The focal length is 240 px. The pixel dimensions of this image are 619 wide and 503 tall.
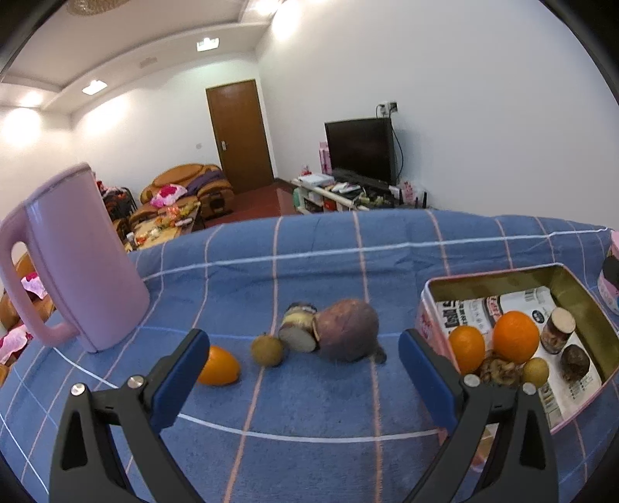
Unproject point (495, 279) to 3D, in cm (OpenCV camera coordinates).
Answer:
(17.9, 1.4, 16.5)

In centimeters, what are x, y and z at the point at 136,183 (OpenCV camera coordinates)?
(-283.8, -138.0, 313.7)

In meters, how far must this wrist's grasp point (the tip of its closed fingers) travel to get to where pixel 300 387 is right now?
0.07

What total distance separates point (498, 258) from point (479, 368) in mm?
141

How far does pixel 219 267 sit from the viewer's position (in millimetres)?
266

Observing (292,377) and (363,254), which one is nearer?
(292,377)

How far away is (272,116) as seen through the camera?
3.35 metres

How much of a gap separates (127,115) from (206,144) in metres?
1.64

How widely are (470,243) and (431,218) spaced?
5.3 centimetres

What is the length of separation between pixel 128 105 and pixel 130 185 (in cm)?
146.3

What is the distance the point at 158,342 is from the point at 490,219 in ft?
1.33

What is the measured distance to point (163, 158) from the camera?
3.19 meters

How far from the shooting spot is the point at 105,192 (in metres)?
2.60

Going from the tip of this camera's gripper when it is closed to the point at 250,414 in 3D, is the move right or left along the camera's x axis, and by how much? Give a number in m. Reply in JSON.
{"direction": "left", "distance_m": 0.038}

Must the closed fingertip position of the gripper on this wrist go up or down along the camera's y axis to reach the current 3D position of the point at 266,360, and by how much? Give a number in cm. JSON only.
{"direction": "down", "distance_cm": 4.1}

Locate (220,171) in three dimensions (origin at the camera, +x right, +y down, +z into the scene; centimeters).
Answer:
(-123.6, -139.3, 321.1)

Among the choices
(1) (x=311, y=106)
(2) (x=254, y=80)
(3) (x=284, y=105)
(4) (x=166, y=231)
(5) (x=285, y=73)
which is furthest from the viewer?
(2) (x=254, y=80)

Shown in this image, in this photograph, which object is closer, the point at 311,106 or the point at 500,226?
the point at 500,226

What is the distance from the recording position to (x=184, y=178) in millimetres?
3148

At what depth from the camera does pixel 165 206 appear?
275.2 centimetres

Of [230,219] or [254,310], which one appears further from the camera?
[230,219]

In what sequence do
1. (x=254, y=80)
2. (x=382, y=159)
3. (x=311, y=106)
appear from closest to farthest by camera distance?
1. (x=382, y=159)
2. (x=311, y=106)
3. (x=254, y=80)

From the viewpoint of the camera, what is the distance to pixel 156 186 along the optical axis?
303.4 cm

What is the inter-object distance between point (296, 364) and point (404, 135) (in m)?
1.55

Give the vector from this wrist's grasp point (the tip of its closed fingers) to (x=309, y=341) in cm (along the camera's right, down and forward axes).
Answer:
(0.5, 2.6, 5.0)

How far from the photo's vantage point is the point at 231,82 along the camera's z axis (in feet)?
10.13

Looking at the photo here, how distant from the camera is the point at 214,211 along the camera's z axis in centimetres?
298.9
